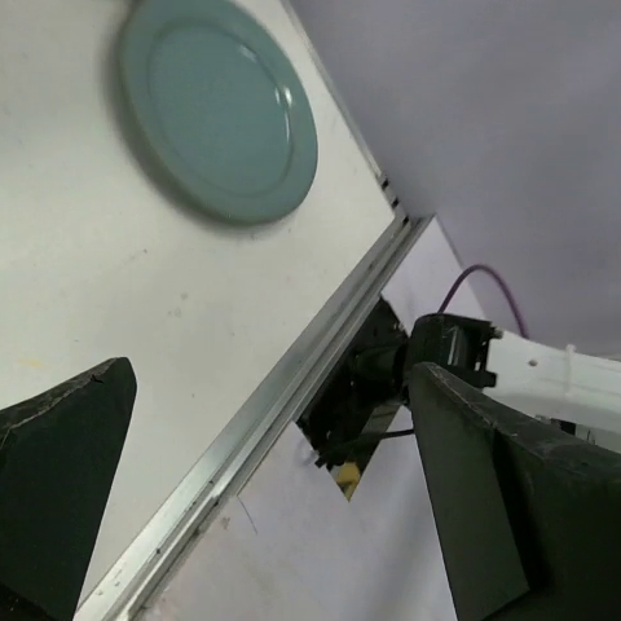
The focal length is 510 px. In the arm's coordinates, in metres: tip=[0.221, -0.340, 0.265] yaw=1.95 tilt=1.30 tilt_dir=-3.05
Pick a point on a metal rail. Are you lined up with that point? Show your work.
Metal rail: at (272, 401)
Where the gripper would land if lowered straight down: (8, 421)
Gap right in the picture ≈ 0.219 m
Gap up in the picture ≈ 0.032 m
Picture right, in the arm's axes = (cos(yaw), sin(yaw)) = (cos(1.95), sin(1.95)) = (-0.370, 0.929)
Picture up, in the arm's axes = (-sin(yaw), cos(yaw)) = (-0.929, -0.370)
Move = gap right * picture right + gap up * picture up = 0.219 * (-0.370, 0.929) + 0.032 * (-0.929, -0.370) = (-0.111, 0.192) m
New position = tip + move = (0.221, -0.340) + (-0.111, 0.192) = (0.110, -0.148) m
Distance to move = sqrt((-0.111)^2 + 0.192^2) = 0.222 m
Lined up (within 0.02 m)? 0.222 >= 0.02, so no
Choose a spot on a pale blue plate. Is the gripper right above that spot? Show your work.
Pale blue plate: at (217, 110)
Where the gripper would land if lowered straight down: (8, 421)
Gap right in the picture ≈ 0.126 m
Gap up in the picture ≈ 0.286 m
Picture right, in the arm's axes = (cos(yaw), sin(yaw)) = (cos(1.95), sin(1.95)) = (-0.370, 0.929)
Picture up, in the arm's axes = (-sin(yaw), cos(yaw)) = (-0.929, -0.370)
Move = gap right * picture right + gap up * picture up = 0.126 * (-0.370, 0.929) + 0.286 * (-0.929, -0.370) = (-0.312, 0.011) m
New position = tip + move = (0.221, -0.340) + (-0.312, 0.011) = (-0.091, -0.329) m
Distance to move = sqrt((-0.312)^2 + 0.011^2) = 0.312 m
Lined up (within 0.02 m)? 0.312 >= 0.02, so no
